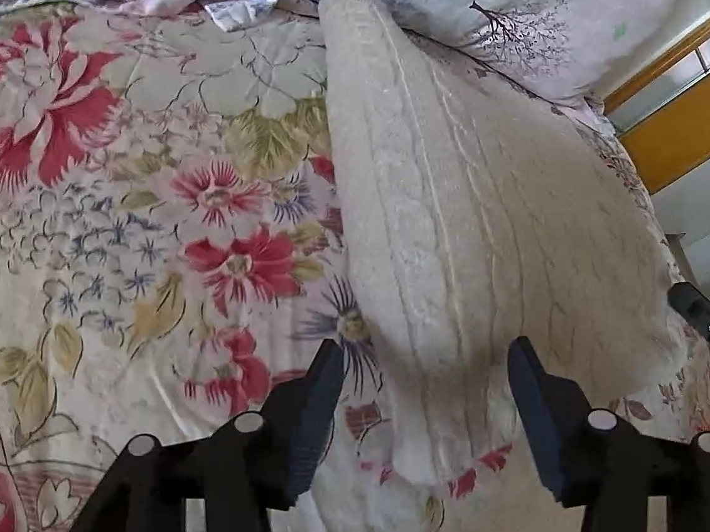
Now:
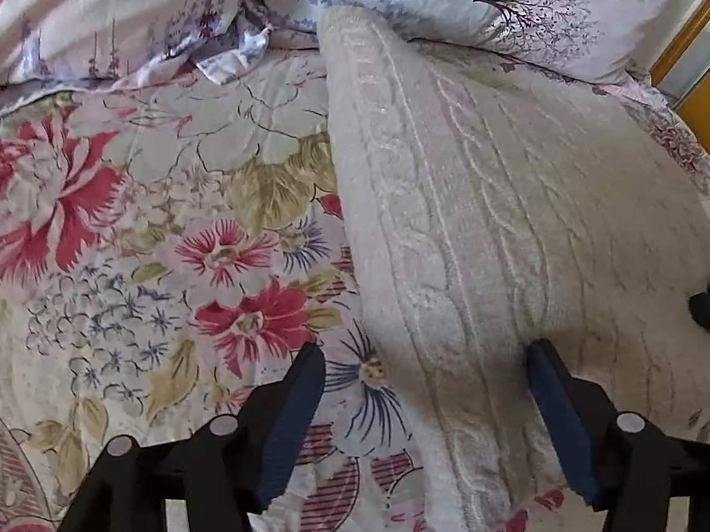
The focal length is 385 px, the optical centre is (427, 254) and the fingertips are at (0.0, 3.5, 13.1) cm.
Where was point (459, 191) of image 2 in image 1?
[449, 170]
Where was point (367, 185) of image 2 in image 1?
[366, 154]
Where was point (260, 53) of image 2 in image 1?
[268, 10]
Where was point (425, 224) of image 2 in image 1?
[419, 194]
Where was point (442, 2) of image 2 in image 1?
[442, 2]
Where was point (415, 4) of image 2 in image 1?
out of view
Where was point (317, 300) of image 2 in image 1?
[302, 252]
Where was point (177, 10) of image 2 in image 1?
out of view
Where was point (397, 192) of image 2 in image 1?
[395, 163]
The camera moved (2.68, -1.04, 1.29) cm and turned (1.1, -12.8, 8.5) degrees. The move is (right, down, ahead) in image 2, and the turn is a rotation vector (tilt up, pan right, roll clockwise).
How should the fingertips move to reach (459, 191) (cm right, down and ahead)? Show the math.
Match in image 1: (449, 170)
Lens distortion: small
With the camera's turn undone = (449, 170) rotated by (-1.1, 12.8, -8.5) degrees = (525, 166)
Shift in x = 525 - 459 = 66 px
Pixels from centre = 525 - 427 = 98 px
Depth = (focal length * move right - pixels from centre * move ahead) / shift = (385 * 2.68 - 98 * 1.29) / 66 = (1031.8 - 126.42) / 66 = 905.38 / 66 = 13.7 cm
Right of the camera = (x - centre x) * depth / focal length = (459 - 427) * 13.7 / 385 = 1.1 cm
Down from the camera = (y - centre y) * depth / focal length = (191 - 254) * 13.7 / 385 = -2.2 cm
From the fingertips = (right, down, depth) - fingertips = (1.1, -2.2, 13.7) - (0.0, 3.5, 13.1) = (1.1, -5.7, 0.6) cm
Between the fingers? no
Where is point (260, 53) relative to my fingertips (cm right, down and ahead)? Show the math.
Match in image 1: (268, 10)
Lens distortion: too large to triangulate
Estimated depth ≈ 19.5 cm
Right of the camera ≈ -10.2 cm
Down from the camera ≈ -12.3 cm
From the fingertips = (right, down, depth) - fingertips = (-10.2, -12.3, 19.5) - (0.0, 3.5, 13.1) = (-10.2, -15.8, 6.4) cm
Between the fingers? no
